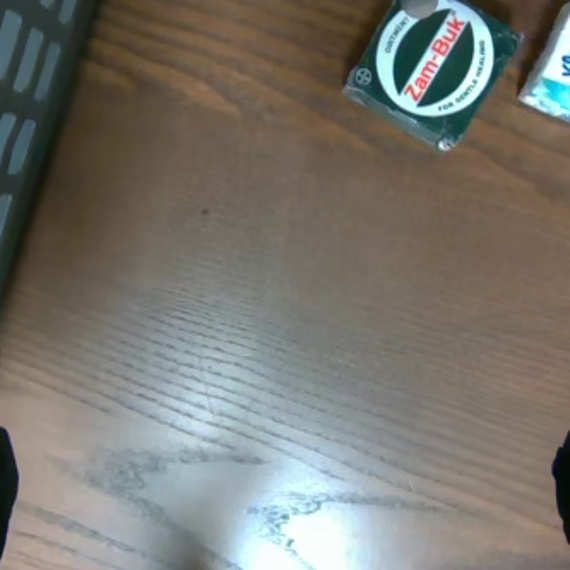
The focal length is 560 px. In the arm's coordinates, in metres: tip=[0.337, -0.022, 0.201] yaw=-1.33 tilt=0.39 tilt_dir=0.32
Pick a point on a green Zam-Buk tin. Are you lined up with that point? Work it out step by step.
Green Zam-Buk tin: at (440, 48)
Where the gripper would land: (291, 302)
Gap right in the image ~ 0.070 m
Gap up in the image ~ 0.126 m
Image right, in the arm's axes = (cos(yaw), sin(yaw)) = (cos(-1.33), sin(-1.33)) = (0.238, -0.971)
Image up, in the arm's axes = (-sin(yaw), cos(yaw)) = (0.971, 0.238)
Move = gap right * image right + gap up * image up = 0.070 * (0.238, -0.971) + 0.126 * (0.971, 0.238) = (0.139, -0.038) m
Target = tip + move = (0.337, -0.022) + (0.139, -0.038) = (0.476, -0.060) m
Distance to move = sqrt(0.139**2 + (-0.038)**2) = 0.144 m
Lined up (within 0.02 m)? 0.144 >= 0.02, so no
